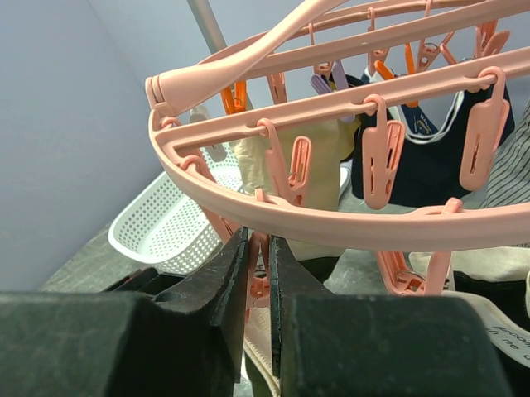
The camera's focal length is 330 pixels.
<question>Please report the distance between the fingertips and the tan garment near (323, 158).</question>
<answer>About 9.1 centimetres</answer>
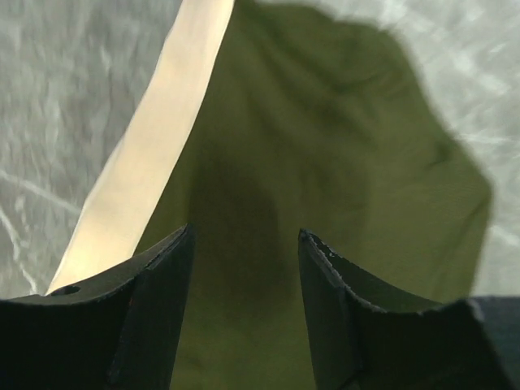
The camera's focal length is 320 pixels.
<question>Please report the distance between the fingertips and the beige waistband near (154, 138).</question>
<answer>About 9.4 centimetres</answer>
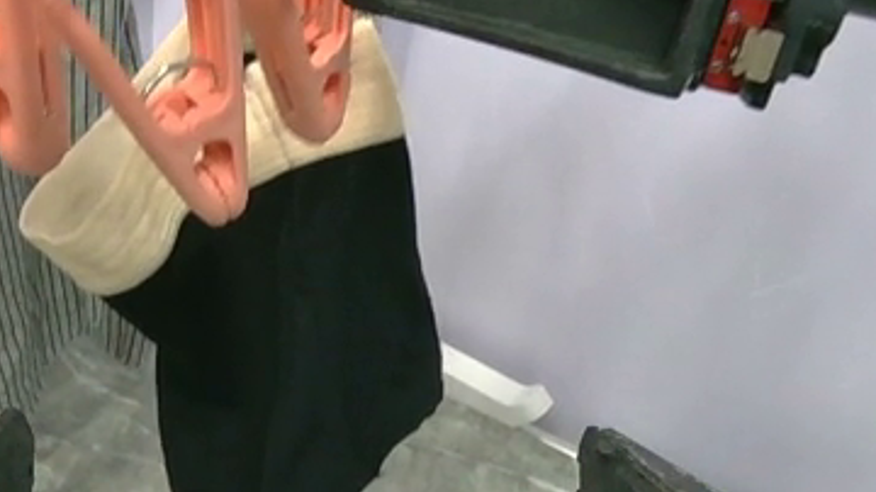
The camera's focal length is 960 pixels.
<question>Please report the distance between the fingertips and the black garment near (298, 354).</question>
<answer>About 18.5 centimetres</answer>
